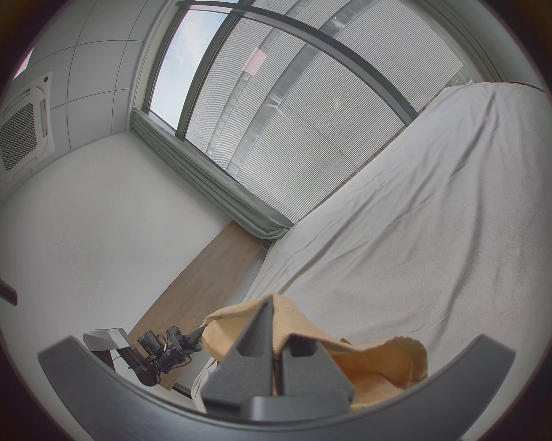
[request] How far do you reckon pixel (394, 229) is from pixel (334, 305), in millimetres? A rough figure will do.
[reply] 276
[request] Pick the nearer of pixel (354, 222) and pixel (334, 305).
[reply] pixel (334, 305)
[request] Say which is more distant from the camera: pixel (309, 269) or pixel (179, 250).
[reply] pixel (179, 250)
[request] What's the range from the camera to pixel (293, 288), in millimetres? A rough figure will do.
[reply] 607
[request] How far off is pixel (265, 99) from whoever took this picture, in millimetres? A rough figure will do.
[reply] 988
